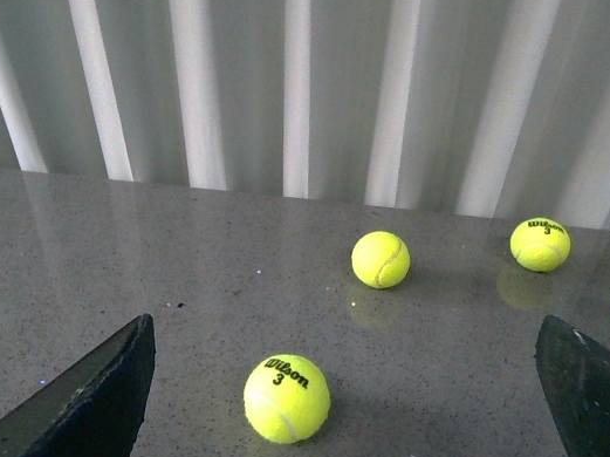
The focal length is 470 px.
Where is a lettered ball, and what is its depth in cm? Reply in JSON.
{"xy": [540, 241], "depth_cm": 57.6}
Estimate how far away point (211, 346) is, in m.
0.461
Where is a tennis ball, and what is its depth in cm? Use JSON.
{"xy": [288, 398], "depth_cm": 34.2}
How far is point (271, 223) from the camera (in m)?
0.678
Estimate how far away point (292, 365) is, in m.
0.363
